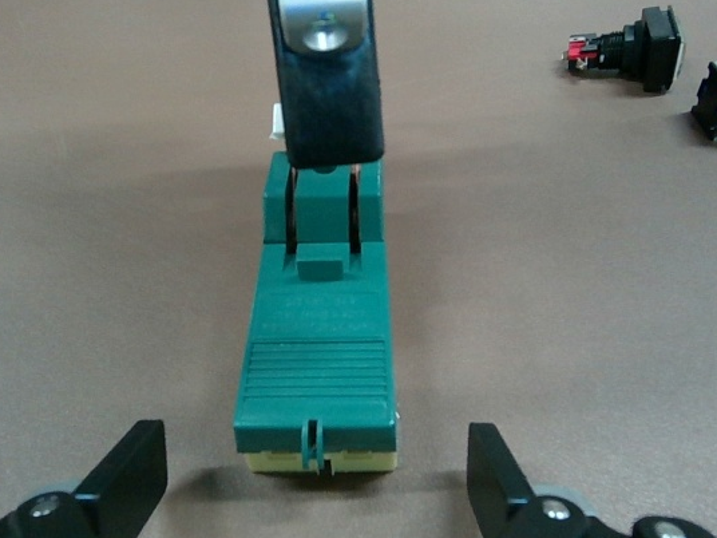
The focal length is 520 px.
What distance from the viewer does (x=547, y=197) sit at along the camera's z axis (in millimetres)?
243

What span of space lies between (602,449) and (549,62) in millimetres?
272

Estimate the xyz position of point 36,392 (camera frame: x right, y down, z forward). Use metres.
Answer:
(-0.112, 0.043, 0.177)

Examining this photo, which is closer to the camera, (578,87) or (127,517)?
(127,517)

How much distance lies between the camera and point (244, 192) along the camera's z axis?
0.25 m

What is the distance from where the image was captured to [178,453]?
0.528ft

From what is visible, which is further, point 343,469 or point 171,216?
point 171,216

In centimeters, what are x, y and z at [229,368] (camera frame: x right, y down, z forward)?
(-4.5, 3.5, 18.2)

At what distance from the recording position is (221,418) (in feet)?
0.55

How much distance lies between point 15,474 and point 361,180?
14.4 cm

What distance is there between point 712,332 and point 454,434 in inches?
4.07

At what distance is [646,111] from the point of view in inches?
11.56

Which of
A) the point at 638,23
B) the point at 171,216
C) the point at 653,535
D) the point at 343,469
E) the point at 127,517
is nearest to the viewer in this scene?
the point at 653,535

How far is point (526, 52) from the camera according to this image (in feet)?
1.16

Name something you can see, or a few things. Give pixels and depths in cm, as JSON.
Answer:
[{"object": "load switch", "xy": [319, 331], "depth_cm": 15.6}]

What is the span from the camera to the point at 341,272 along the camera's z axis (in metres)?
0.17

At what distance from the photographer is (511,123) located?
29.0 cm

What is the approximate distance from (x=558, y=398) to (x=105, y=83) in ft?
1.11
